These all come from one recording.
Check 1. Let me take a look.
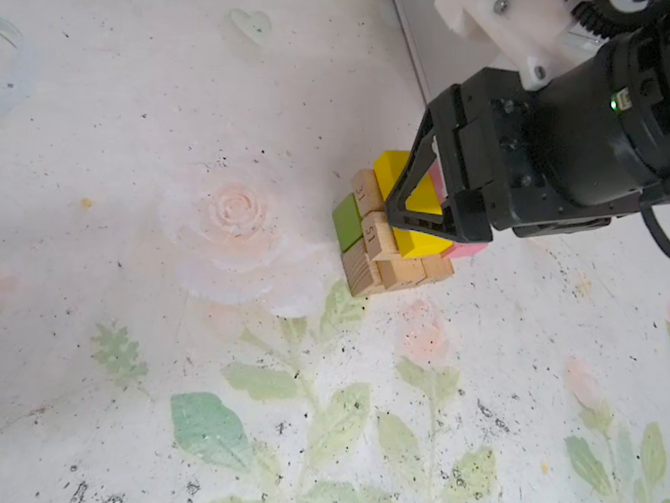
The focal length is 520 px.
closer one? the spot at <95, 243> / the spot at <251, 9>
spot at <95, 243>
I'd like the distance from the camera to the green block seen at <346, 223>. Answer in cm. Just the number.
35.6
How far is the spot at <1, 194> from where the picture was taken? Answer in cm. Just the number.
27.8
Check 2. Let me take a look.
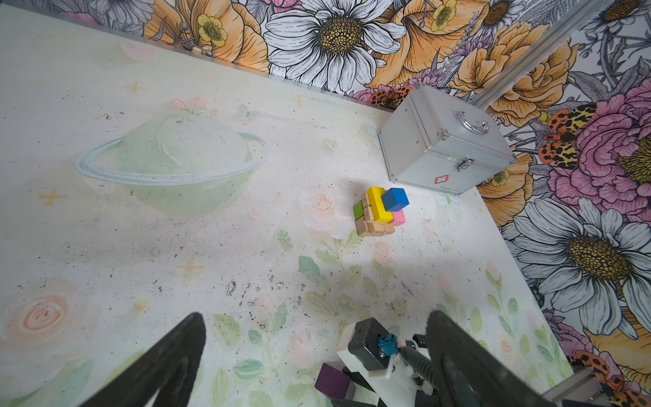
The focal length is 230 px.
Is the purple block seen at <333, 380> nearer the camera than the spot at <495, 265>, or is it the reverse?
purple block seen at <333, 380>
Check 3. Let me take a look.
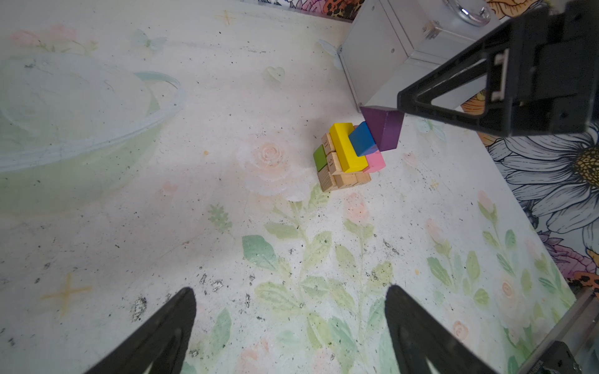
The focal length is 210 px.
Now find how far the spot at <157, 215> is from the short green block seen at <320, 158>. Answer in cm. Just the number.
21.9
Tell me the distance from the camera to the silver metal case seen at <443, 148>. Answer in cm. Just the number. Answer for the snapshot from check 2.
47.5
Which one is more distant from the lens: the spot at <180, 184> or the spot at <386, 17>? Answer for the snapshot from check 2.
spot at <386, 17>
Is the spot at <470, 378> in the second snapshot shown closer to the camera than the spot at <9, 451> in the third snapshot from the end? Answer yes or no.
Yes
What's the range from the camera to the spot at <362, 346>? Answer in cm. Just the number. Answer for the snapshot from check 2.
20.6
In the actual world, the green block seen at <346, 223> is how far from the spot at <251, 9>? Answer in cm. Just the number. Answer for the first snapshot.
18.6
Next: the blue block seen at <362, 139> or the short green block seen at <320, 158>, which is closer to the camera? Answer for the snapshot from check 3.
blue block
